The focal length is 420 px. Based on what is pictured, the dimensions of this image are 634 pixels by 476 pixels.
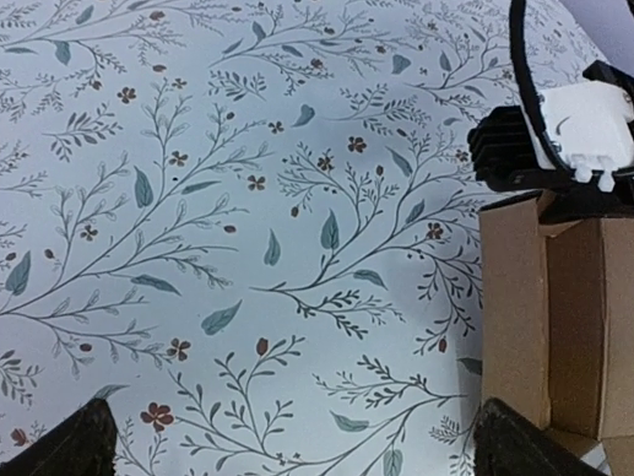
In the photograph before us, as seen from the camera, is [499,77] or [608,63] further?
[608,63]

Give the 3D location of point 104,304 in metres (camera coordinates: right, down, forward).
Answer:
(-0.139, 0.046, 0.249)

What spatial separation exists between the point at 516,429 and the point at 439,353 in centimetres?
22.3

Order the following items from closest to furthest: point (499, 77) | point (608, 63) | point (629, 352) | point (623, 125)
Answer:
point (623, 125), point (629, 352), point (499, 77), point (608, 63)

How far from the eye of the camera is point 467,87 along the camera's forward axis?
0.407 metres

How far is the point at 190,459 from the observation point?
229 millimetres

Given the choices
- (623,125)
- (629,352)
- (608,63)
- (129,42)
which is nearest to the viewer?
(623,125)

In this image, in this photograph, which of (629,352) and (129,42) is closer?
(629,352)

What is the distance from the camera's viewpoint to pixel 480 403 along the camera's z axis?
286mm

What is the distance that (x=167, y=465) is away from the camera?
22.4 cm

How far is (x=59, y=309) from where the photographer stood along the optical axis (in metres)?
0.240

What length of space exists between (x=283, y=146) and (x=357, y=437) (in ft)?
0.730

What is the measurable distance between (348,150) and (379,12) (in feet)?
0.666

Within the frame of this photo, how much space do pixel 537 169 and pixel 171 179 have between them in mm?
241

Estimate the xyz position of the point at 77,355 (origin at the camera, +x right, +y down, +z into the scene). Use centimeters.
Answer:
(-15.3, 7.8, 23.3)

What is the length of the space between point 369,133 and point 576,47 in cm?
45.4

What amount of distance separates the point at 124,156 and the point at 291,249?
145 millimetres

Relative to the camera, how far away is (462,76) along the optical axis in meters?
0.412

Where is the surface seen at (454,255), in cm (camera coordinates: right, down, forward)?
(11.1, 1.5, 32.6)

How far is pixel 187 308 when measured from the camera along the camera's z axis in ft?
0.863

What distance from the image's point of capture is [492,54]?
1.458 feet

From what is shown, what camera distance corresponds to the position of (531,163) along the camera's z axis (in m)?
0.161

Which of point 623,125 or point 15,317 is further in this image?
point 15,317
